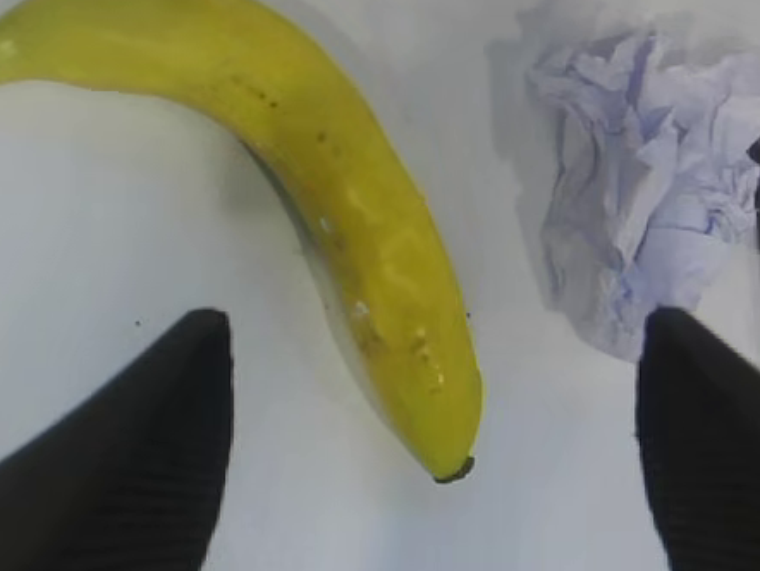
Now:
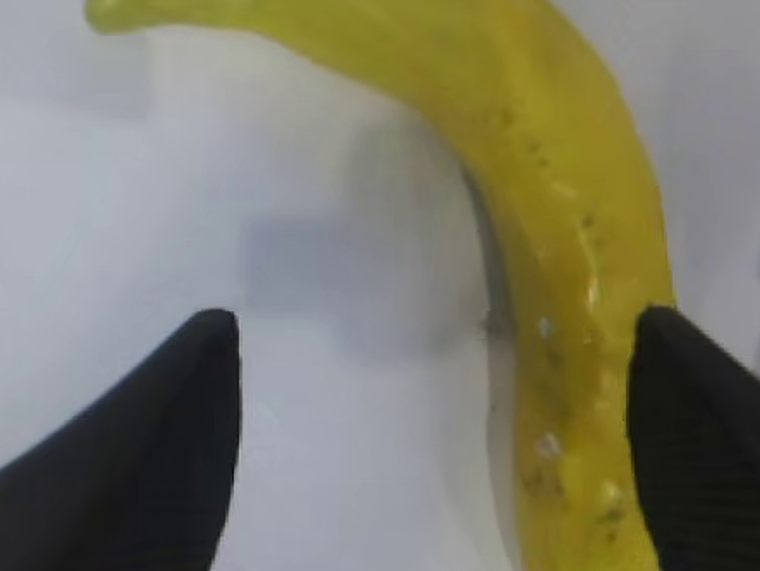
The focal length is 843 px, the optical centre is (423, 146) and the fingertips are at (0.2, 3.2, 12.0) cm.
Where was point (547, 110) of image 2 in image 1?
[260, 67]
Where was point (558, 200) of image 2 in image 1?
[294, 128]
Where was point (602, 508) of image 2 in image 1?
[411, 340]
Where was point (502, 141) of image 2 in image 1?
[238, 98]
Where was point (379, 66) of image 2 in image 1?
[131, 72]
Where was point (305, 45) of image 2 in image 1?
[74, 76]
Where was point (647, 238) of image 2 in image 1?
[369, 137]
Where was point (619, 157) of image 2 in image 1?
[329, 87]
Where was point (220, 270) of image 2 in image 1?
[63, 256]
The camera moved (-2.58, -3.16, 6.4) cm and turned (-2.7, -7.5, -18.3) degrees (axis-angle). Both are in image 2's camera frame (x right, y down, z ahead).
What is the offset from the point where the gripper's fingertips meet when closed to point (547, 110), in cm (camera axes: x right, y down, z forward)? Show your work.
Match in image 1: (260, 67)
Lens distortion: small
Corrected for the turn = (260, 67) rotated by (2.7, 7.5, 18.3) degrees = (409, -1)
Shift in x = 409 - 547 = -138 px
Pixels from centre = 409 - 423 = -14 px
Depth = (focal length × move right - pixels from centre × move ahead) / shift = (843 × (-2.58) - (-14) × 6.4) / (-138) = (-2174.94 - (-89.6)) / (-138) = -2085.34 / (-138) = 15.1 cm
Right of the camera = (x - centre x) × depth / focal length = (547 - 423) × 15.1 / 843 = 2.2 cm
Down from the camera = (y - centre y) × depth / focal length = (110 - 146) × 15.1 / 843 = -0.6 cm
From the fingertips = (right, down, depth) - fingertips = (2.2, -0.6, 15.1) - (0.2, 3.2, 12.0) = (2.0, -3.8, 3.1) cm
Is that point where the fingertips would close? no
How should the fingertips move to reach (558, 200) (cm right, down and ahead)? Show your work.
Match in image 1: (294, 128)
Lens distortion: small
Corrected for the turn = (294, 128) rotated by (2.7, 7.5, 18.3) degrees = (422, 67)
Shift in x = 422 - 558 = -136 px
Pixels from centre = 422 - 423 = -1 px
Depth = (focal length × move right - pixels from centre × move ahead) / shift = (843 × (-2.58) - (-1) × 6.4) / (-136) = (-2174.94 - (-6.4)) / (-136) = -2168.54 / (-136) = 15.9 cm
Right of the camera = (x - centre x) × depth / focal length = (558 - 423) × 15.9 / 843 = 2.5 cm
Down from the camera = (y - centre y) × depth / focal length = (200 - 146) × 15.9 / 843 = 1.0 cm
From the fingertips = (right, down, depth) - fingertips = (2.5, 1.0, 15.9) - (0.2, 3.2, 12.0) = (2.3, -2.2, 3.9) cm
Is that point where the fingertips would close? no
